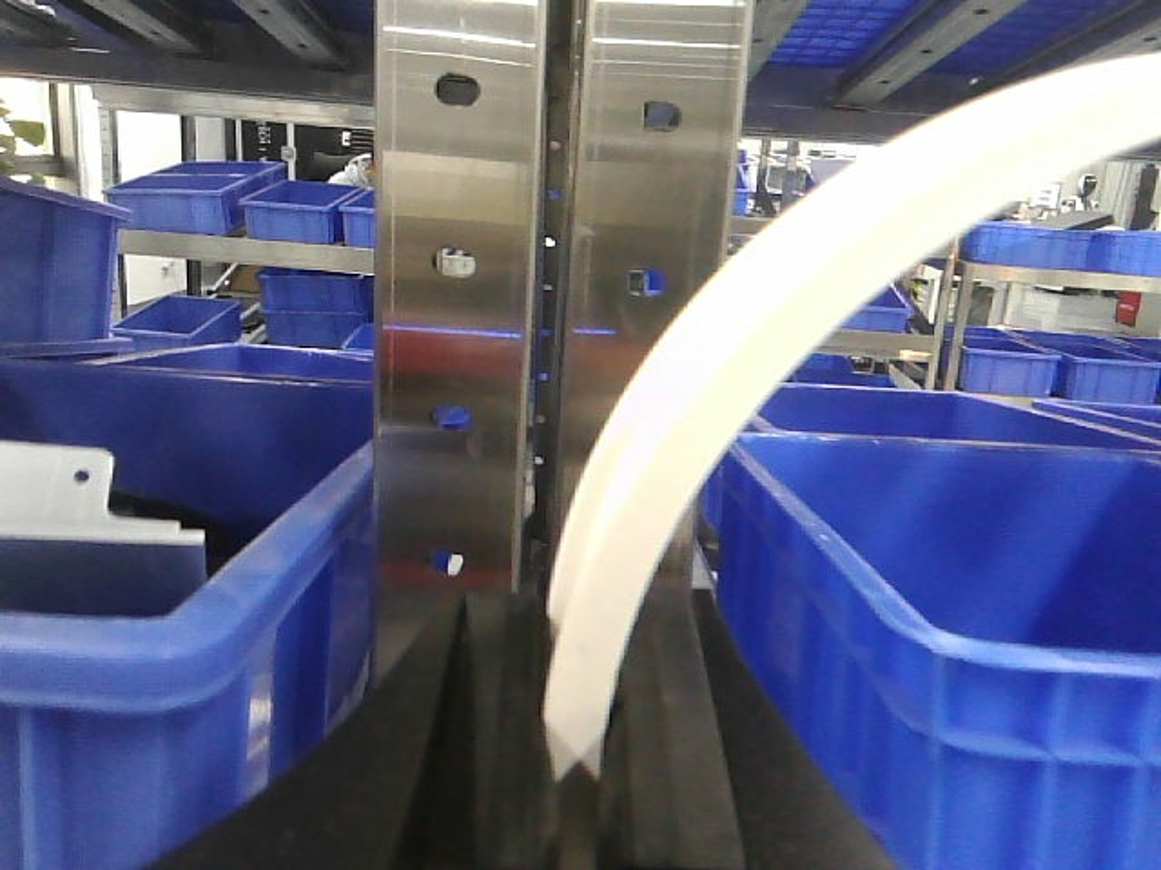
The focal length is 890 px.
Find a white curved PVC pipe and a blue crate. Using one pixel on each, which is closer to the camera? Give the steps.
White curved PVC pipe: at (877, 218), depth ~ 8.6 cm
Blue crate: at (58, 240), depth ~ 88.3 cm
Comparison: 8.6 < 88.3
Closer to the camera: white curved PVC pipe
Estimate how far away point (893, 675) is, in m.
0.29
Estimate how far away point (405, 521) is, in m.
0.29
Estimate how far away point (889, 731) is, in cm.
29.8
